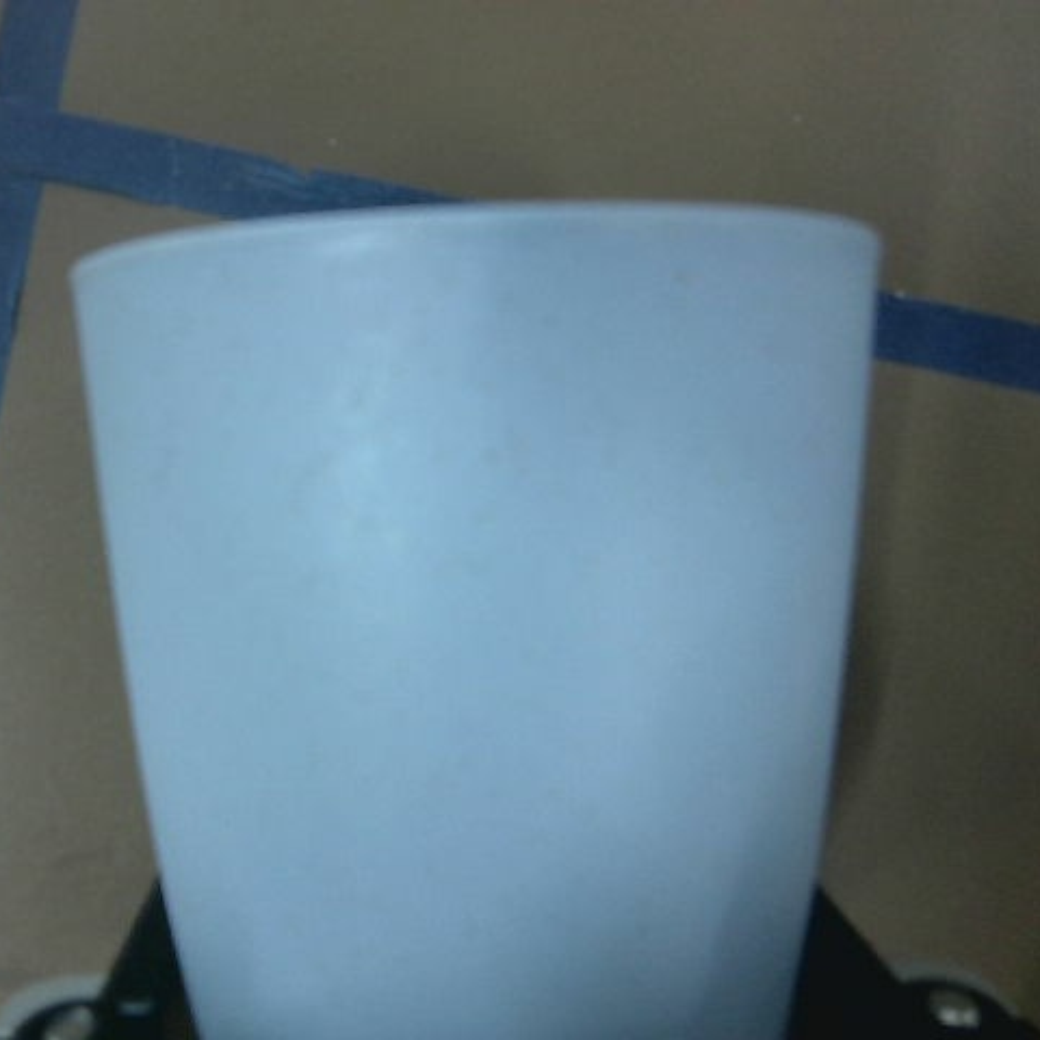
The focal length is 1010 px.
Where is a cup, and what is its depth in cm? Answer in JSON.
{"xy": [482, 488], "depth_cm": 7.8}
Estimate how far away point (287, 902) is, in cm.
9.1
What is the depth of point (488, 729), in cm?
8.2
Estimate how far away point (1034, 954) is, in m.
0.16
